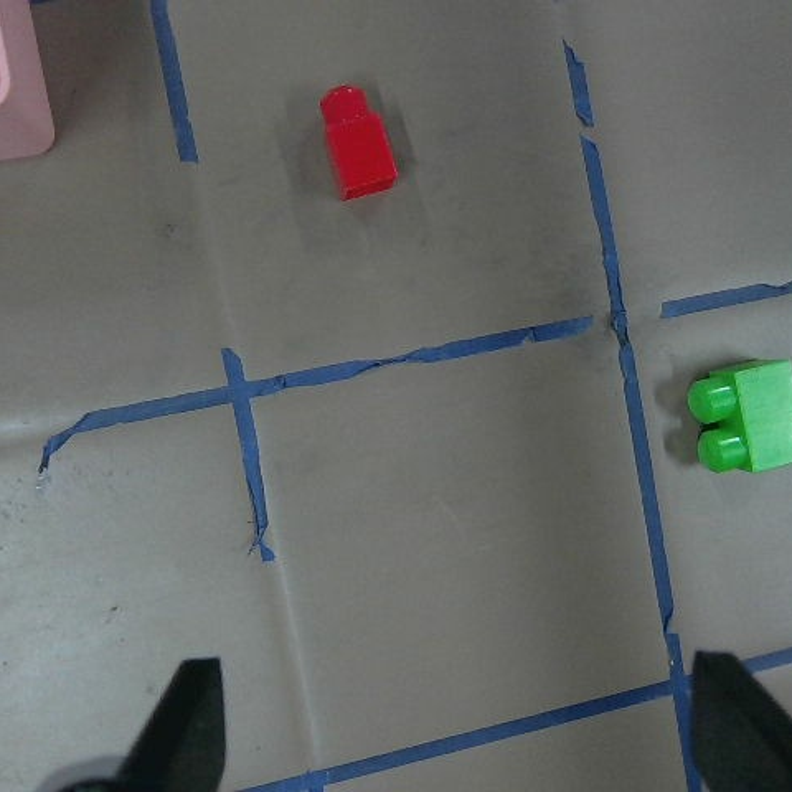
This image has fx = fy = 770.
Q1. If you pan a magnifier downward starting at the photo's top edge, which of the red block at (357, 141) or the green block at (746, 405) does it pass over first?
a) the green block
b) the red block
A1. b

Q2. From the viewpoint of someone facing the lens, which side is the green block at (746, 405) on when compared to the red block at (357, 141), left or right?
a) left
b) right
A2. a

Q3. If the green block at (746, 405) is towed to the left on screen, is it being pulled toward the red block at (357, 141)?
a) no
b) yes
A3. b

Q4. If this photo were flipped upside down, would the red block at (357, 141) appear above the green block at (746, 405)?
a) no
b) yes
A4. a

